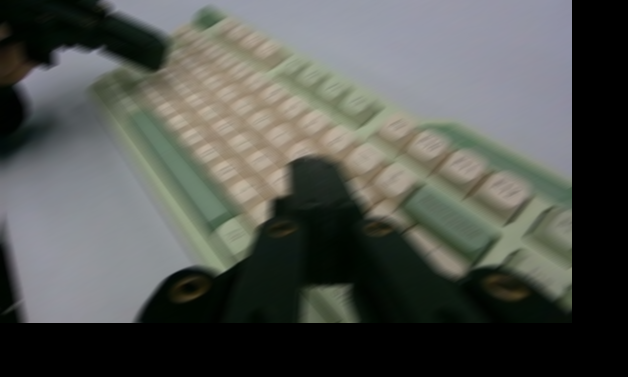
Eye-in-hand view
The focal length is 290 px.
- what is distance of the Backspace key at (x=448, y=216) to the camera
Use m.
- 0.13 metres
